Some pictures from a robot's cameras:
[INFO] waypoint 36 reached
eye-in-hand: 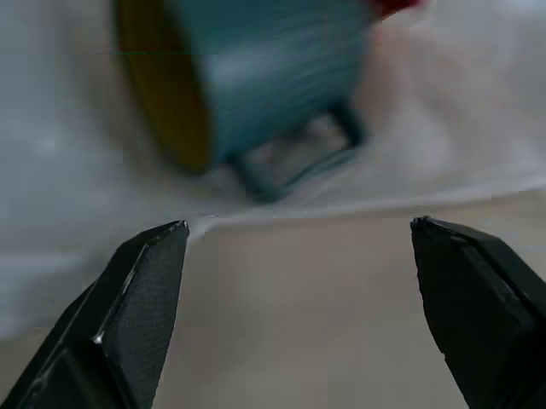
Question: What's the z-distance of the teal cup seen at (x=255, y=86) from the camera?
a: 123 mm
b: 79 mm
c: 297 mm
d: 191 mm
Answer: a

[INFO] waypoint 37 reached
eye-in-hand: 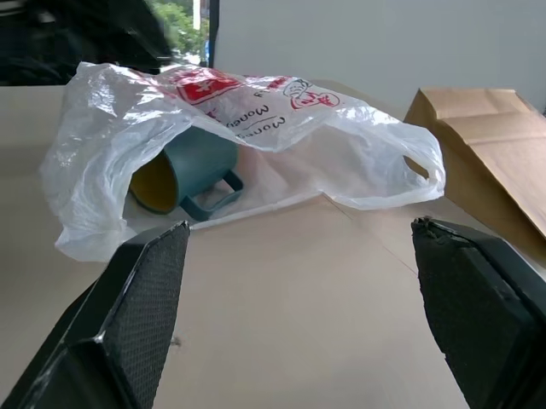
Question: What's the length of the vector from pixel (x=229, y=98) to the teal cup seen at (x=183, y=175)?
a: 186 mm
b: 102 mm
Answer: b

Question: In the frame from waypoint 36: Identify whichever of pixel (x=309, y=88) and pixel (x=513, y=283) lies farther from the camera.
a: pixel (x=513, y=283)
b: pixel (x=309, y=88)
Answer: b

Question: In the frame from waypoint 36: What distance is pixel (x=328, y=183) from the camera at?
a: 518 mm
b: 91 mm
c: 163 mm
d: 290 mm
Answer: c

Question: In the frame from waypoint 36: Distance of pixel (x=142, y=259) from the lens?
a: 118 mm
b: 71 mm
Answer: b

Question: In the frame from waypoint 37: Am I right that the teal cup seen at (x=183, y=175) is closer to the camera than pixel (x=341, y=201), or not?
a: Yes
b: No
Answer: a

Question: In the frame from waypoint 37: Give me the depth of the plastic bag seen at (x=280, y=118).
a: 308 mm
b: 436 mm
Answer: a

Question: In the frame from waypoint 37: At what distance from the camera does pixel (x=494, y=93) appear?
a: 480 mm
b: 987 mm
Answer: a

